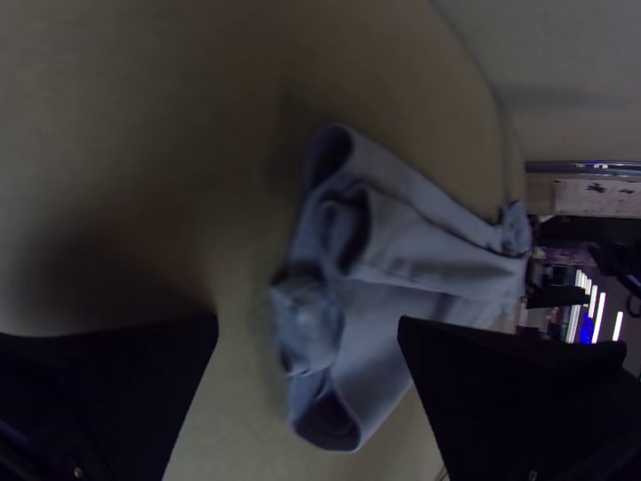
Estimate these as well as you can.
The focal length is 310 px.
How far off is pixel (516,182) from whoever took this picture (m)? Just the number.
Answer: 0.642
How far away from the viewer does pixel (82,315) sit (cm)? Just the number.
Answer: 7.7
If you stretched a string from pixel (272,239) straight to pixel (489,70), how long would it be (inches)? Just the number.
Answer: 20.2
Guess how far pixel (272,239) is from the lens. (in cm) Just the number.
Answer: 13.4
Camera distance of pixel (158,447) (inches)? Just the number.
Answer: 2.4
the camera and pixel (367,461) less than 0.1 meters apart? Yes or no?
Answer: No
